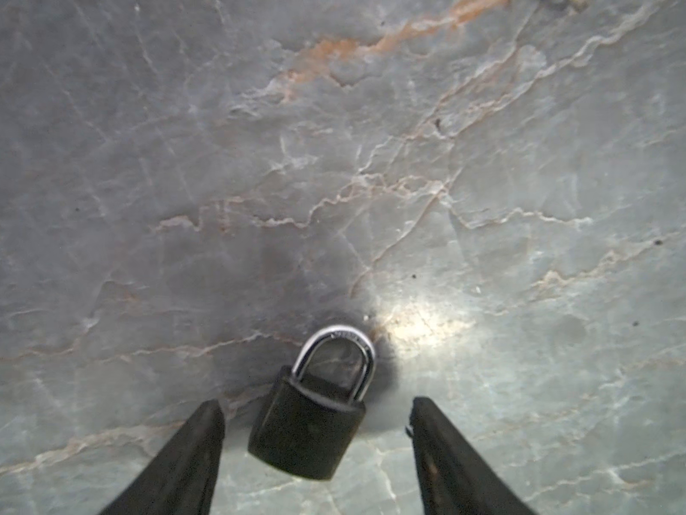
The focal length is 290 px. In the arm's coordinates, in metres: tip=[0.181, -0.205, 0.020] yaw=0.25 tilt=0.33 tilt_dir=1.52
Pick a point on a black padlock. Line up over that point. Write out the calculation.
Black padlock: at (307, 428)
Spot straight below the gripper: (309, 421)
Gap right in the image ≈ 0.000 m
Gap up in the image ≈ -0.002 m
Image right, in the arm's axes = (cos(yaw), sin(yaw)) = (cos(0.25), sin(0.25)) = (0.969, 0.247)
Image up, in the arm's axes = (-sin(yaw), cos(yaw)) = (-0.247, 0.969)
Move = gap right · image right + gap up · image up = 0.000 · (0.969, 0.247) + (-0.002) · (-0.247, 0.969) = (0.000, -0.002) m
New position = tip + move = (0.181, -0.205) + (0.000, -0.002) = (0.181, -0.207) m
Length of the move = √(0.000² + (-0.002)²) = 0.002 m
Already lined up (within 0.02 m)? 0.002 < 0.02, so yes
